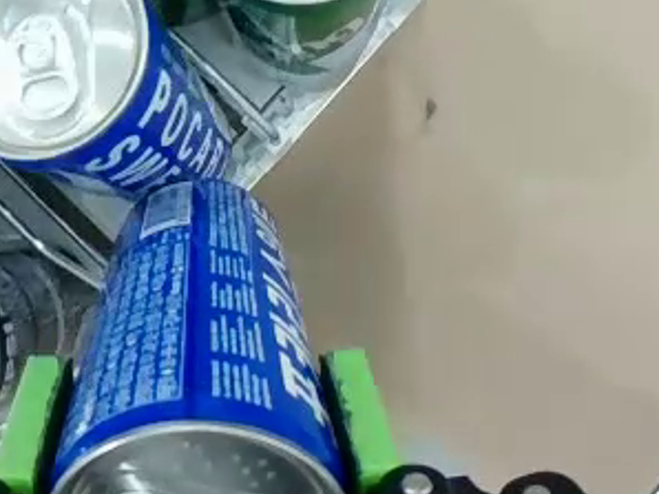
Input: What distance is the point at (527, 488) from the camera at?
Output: about 11.0 cm
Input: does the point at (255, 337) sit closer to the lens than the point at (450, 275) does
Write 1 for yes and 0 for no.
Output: 1
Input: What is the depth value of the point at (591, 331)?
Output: about 32.3 cm
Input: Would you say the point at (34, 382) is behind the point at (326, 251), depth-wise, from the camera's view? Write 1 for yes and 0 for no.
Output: 0
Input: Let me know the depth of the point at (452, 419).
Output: about 32.1 cm
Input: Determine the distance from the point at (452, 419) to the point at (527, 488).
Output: about 21.5 cm
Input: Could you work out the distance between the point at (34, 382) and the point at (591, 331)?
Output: about 24.9 cm
